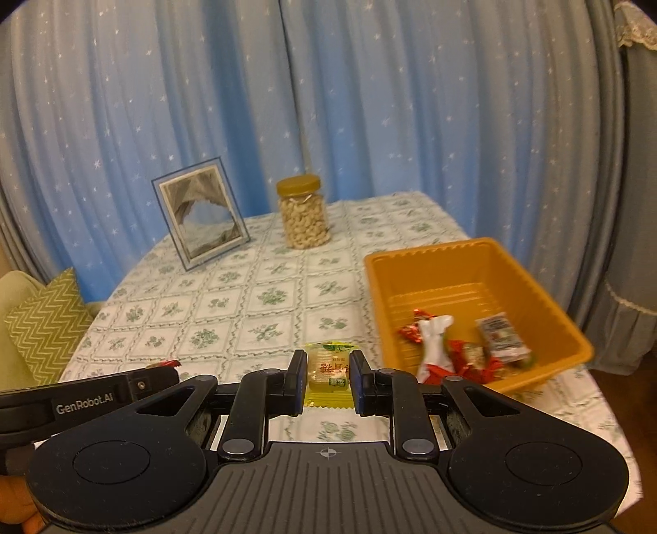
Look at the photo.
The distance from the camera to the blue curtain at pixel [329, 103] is 79.2 centimeters.
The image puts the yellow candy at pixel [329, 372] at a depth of 12.5 centimeters.
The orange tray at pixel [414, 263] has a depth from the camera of 44.7 centimeters.
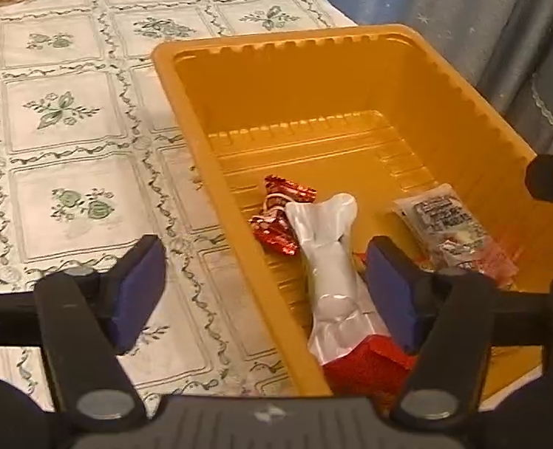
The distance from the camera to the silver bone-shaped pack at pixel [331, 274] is 29.9 centimeters.
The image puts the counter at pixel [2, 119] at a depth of 35.0 centimeters.
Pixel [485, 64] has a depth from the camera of 129.5 centimeters.
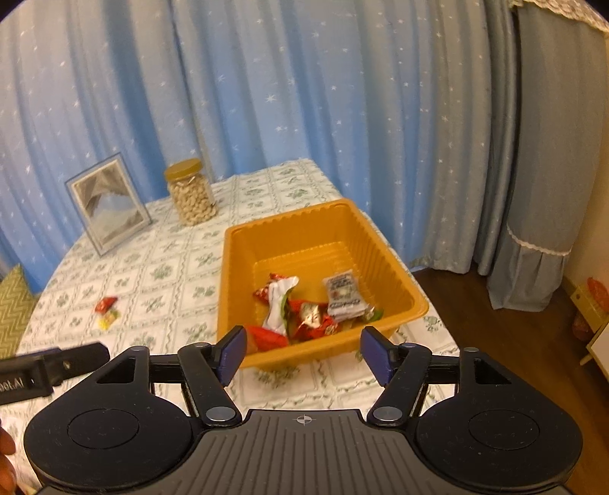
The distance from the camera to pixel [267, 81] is 73.9 centimeters.
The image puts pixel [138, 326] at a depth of 40.2 centimeters.
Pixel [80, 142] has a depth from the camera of 69.5 centimeters.
